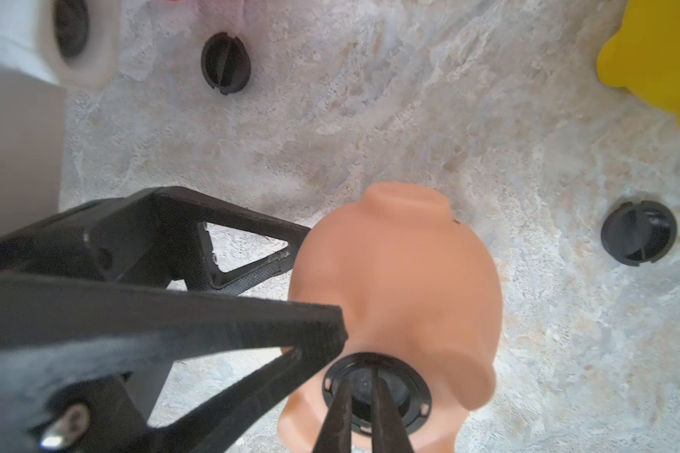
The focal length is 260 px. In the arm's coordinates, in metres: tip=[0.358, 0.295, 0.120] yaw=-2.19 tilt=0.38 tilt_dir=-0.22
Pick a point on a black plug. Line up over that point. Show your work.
Black plug: at (410, 393)
Where the gripper would land: (363, 385)
Error right in the picture ≈ 0.017 m
Error up in the picture ≈ -0.001 m
Picture right, in the arm's axes = (cos(yaw), sin(yaw)) = (cos(-2.19), sin(-2.19)) = (-0.580, -0.814)
Picture up, in the arm's axes = (-sin(yaw), cos(yaw)) = (0.814, -0.580)
Move = error right × picture right + error up × picture up = 0.017 × (-0.580, -0.814) + (-0.001) × (0.814, -0.580) = (-0.011, -0.013) m
Goal = tip + move = (0.358, 0.295) + (-0.011, -0.013) = (0.347, 0.282) m
Distance to move = √((-0.011)² + (-0.013)²) = 0.017 m
Lined up before the move (within 0.02 m)? 0.017 < 0.02, so yes
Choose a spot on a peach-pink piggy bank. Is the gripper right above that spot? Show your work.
Peach-pink piggy bank: at (404, 257)
Where the gripper would land: (363, 385)
Error right in the picture ≈ 0.013 m
Error up in the picture ≈ 0.045 m
Picture right, in the arm's axes = (cos(yaw), sin(yaw)) = (cos(-2.19), sin(-2.19)) = (-0.580, -0.814)
Picture up, in the arm's axes = (-sin(yaw), cos(yaw)) = (0.814, -0.580)
Move = error right × picture right + error up × picture up = 0.013 × (-0.580, -0.814) + 0.045 × (0.814, -0.580) = (0.029, -0.037) m
Goal = tip + move = (0.358, 0.295) + (0.029, -0.037) = (0.387, 0.258) m
Distance to move = √(0.029² + (-0.037)²) = 0.047 m
Lined up (within 0.02 m)? 0.047 ≥ 0.02, so no
